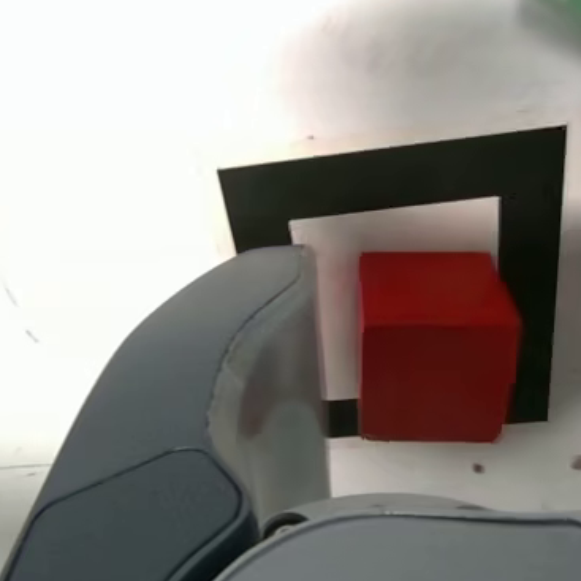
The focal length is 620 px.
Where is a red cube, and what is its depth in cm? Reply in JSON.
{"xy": [437, 314], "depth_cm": 15.8}
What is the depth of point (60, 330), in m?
0.210
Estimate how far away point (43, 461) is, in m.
0.244
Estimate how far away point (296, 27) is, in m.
0.156
